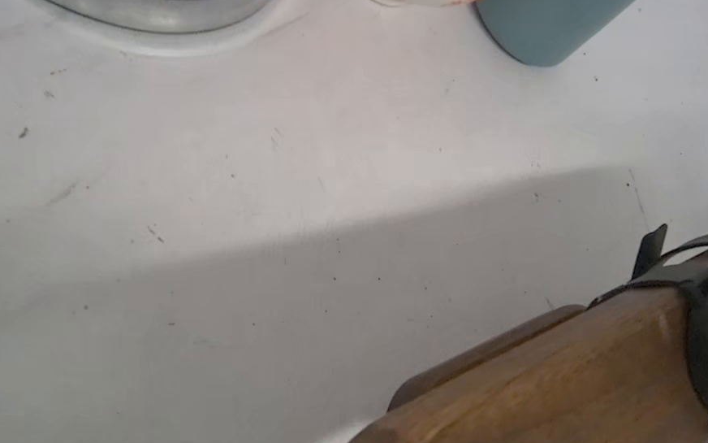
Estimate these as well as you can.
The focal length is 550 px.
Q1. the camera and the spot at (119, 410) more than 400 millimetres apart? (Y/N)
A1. N

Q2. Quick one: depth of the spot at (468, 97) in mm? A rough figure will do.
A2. 290 millimetres

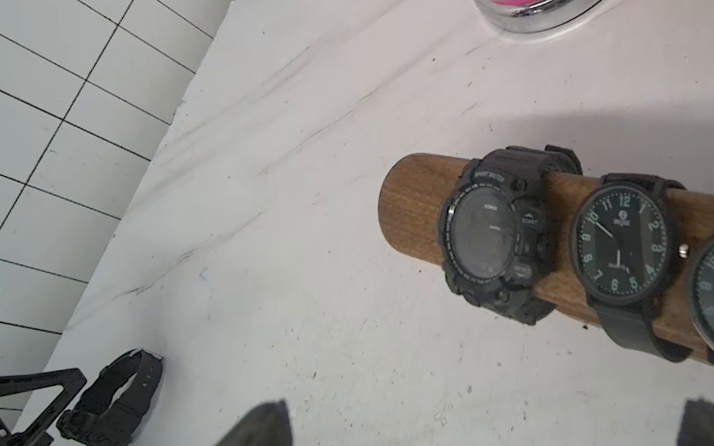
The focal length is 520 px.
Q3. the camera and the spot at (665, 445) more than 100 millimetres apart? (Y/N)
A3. Y

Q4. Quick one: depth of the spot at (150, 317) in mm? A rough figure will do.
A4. 596 millimetres

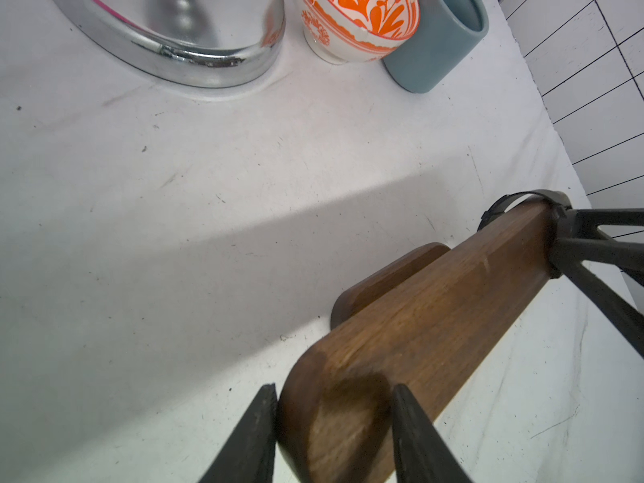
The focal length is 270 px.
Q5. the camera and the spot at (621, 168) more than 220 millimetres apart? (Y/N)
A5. Y

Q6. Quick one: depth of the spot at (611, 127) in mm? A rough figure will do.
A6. 448 millimetres

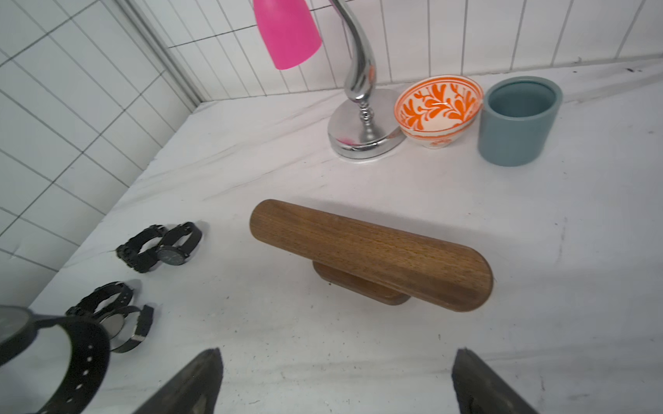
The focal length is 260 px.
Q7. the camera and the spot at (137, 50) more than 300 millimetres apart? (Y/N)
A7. Y

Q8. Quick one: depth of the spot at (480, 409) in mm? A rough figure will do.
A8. 78 millimetres

